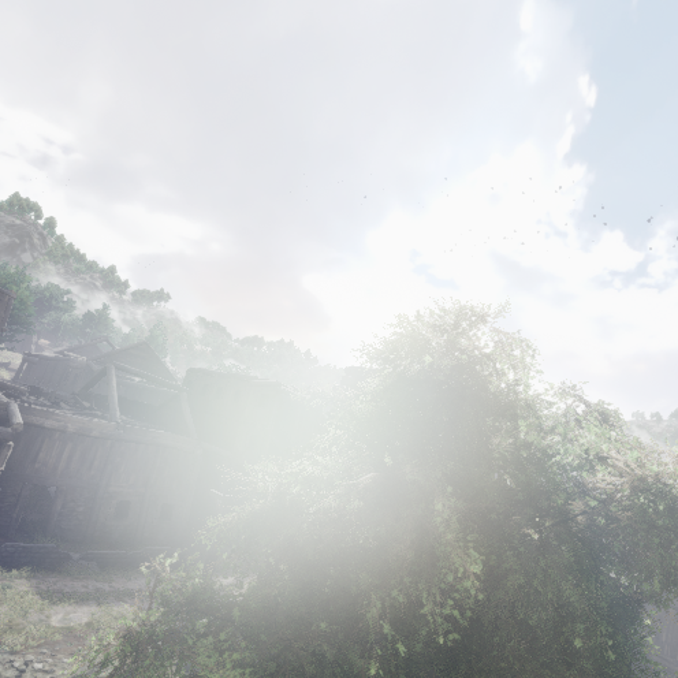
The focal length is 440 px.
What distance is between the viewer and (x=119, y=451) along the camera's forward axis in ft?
76.8

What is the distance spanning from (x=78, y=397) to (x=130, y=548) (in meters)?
10.1

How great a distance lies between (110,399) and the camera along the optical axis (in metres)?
25.1

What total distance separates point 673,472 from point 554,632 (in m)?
4.48

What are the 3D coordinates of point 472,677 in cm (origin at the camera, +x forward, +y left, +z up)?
(605, -193, -487)

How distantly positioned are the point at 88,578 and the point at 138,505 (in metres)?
6.36

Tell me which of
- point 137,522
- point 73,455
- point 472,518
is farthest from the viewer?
point 137,522

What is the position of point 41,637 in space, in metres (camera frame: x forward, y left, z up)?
(13.21, 8.75, -8.90)

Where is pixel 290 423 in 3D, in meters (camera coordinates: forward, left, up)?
(34.55, 3.71, -6.76)

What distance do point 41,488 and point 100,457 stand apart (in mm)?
7491

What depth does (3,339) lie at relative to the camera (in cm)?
4977

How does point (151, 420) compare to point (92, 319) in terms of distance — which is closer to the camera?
point (151, 420)

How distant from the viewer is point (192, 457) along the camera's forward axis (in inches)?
1027

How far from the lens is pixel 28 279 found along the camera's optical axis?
60.6 meters

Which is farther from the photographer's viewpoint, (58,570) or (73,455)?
(73,455)

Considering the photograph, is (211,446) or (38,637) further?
(211,446)

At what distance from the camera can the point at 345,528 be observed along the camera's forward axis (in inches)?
202

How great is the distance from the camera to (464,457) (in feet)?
25.7

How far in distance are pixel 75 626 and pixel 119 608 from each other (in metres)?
1.76

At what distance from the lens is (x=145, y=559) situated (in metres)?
21.0

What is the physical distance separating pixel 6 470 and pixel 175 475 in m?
7.83

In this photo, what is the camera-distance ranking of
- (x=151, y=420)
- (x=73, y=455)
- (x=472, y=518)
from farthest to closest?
(x=151, y=420)
(x=73, y=455)
(x=472, y=518)

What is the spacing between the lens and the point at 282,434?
34.0 m
